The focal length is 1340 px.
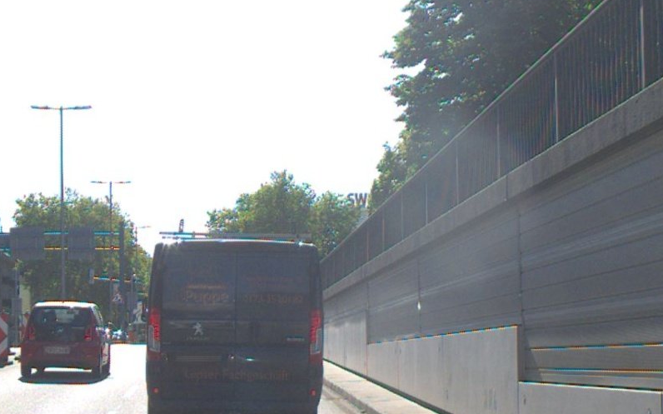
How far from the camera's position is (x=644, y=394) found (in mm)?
9053

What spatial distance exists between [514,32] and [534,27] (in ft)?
5.62

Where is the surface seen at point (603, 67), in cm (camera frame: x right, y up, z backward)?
(217, 106, -1102)

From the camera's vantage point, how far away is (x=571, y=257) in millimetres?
11060

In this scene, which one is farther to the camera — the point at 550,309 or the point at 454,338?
the point at 454,338

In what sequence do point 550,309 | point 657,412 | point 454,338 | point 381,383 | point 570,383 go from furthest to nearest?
1. point 381,383
2. point 454,338
3. point 550,309
4. point 570,383
5. point 657,412

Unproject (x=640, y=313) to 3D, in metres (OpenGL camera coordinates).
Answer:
(2.11, -0.70, -9.34)

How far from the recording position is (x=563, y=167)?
10830 millimetres

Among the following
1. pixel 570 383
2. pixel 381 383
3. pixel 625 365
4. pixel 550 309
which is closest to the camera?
pixel 625 365

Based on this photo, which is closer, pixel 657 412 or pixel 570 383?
pixel 657 412

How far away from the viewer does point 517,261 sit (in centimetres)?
1295

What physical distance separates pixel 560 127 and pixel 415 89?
121 ft

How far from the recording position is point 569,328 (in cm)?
1118

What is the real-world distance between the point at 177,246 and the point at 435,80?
117 ft

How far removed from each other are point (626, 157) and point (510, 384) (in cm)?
392

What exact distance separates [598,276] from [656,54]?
5.44 ft

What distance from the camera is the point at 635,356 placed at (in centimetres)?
947

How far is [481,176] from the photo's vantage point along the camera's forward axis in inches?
620

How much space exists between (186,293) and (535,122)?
419 centimetres

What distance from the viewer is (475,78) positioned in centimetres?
4729

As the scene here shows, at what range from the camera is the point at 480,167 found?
1578 cm

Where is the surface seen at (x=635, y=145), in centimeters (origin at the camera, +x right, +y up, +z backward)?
(207, 40, -941)
